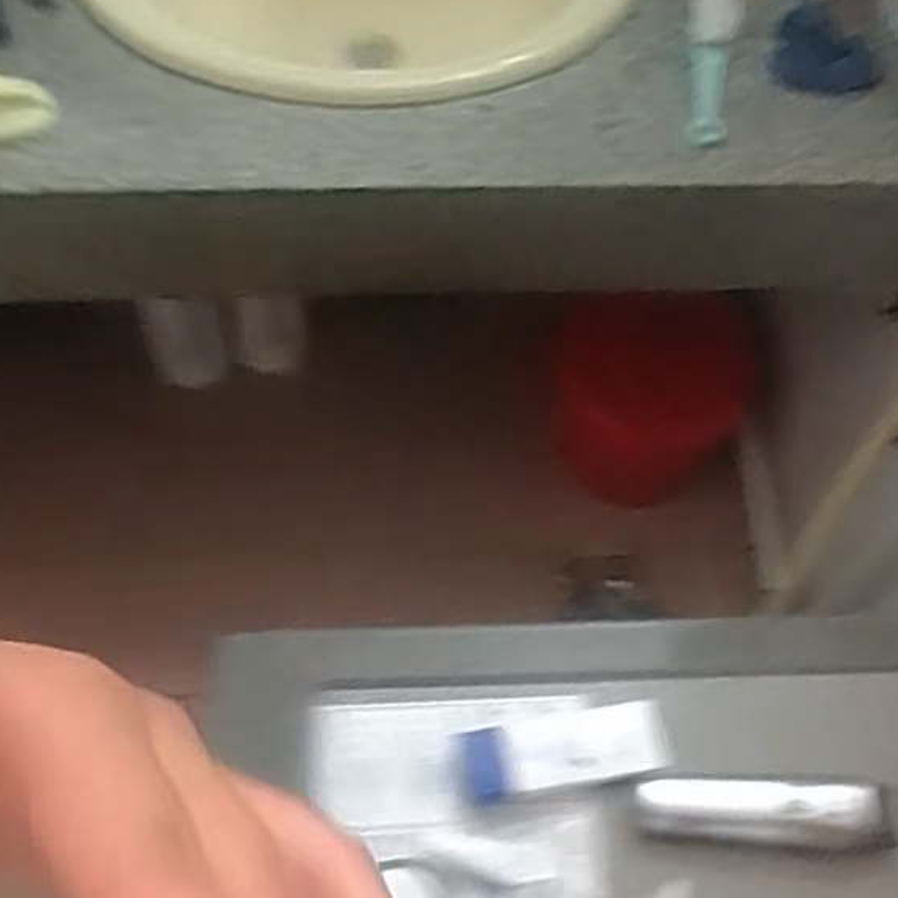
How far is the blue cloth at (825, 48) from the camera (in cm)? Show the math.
Edge pixels: (768, 66), (881, 66)
True size ~ 10.3 cm
Size in pixels = 881 - 768 = 113 px
Focal length ~ 1050 px
Depth = focal length * true size / size in pixels = 1050 * 10.3 / 113 = 95.7 cm
